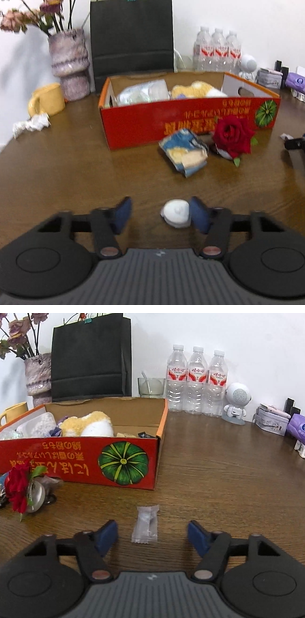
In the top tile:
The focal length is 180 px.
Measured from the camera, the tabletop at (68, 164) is twenty-five centimetres away.
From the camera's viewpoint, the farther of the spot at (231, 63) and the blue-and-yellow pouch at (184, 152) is the spot at (231, 63).
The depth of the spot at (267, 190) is eighteen centimetres.
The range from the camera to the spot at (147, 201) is nineteen centimetres.
